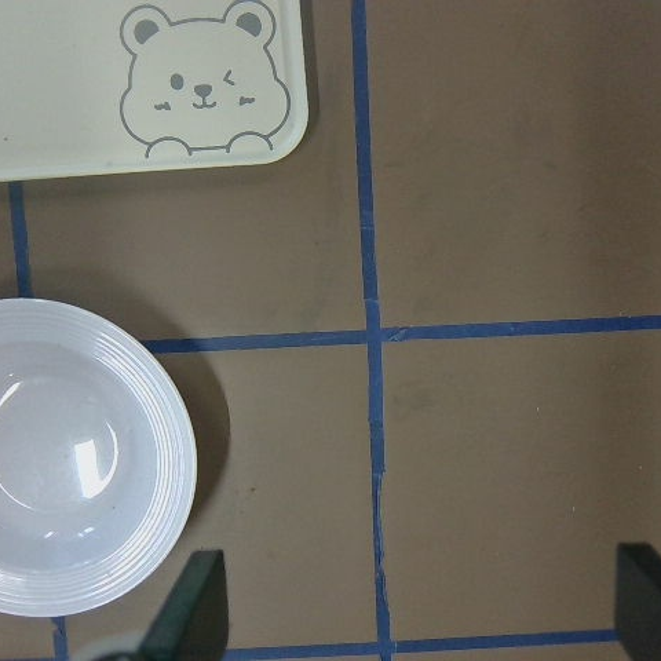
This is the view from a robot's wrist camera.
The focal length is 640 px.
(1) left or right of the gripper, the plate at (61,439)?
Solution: Left.
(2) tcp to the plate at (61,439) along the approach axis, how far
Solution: 30.0 cm.
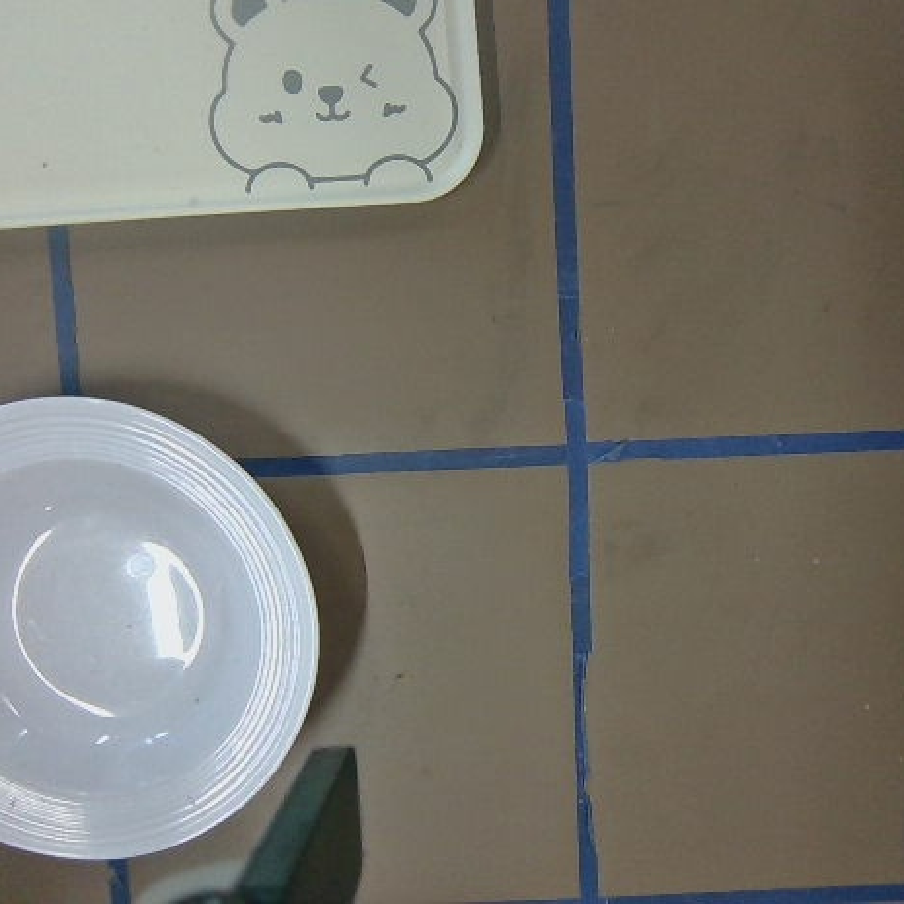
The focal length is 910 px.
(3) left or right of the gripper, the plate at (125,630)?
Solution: Left.
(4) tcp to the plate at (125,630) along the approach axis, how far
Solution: 28.8 cm.
